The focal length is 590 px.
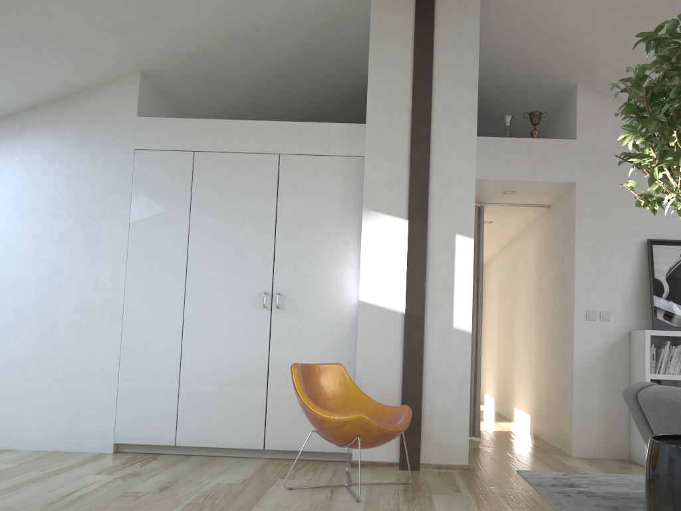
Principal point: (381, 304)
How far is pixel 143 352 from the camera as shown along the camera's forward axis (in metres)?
4.31

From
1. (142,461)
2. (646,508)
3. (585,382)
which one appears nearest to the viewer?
(646,508)

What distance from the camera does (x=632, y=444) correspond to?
4766 mm

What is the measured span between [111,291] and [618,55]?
13.7 ft

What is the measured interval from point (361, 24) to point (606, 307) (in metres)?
3.11

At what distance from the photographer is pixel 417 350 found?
4.11 m

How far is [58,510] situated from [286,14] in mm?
3620

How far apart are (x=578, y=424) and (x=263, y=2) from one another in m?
4.04

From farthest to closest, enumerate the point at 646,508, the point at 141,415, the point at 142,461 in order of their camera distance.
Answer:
the point at 141,415 > the point at 142,461 > the point at 646,508

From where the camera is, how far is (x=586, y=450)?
4.84 m

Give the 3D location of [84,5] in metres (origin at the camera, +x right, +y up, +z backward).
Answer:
(-1.83, 1.83, -3.62)

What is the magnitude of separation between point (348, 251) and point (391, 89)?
1215mm

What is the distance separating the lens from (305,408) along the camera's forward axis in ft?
11.0

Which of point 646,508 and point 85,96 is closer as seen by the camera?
point 646,508

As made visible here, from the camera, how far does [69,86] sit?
4.35 metres

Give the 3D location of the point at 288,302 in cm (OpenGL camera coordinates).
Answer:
(-68, 2, -432)

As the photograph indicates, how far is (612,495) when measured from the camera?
11.5 feet

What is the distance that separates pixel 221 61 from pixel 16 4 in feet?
5.05

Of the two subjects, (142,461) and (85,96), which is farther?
(85,96)

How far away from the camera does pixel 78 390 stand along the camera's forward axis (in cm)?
429

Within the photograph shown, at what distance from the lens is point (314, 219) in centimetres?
436

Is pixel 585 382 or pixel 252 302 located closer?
pixel 252 302

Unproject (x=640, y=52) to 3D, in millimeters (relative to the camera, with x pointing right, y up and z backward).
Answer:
(1901, 1848, -4326)
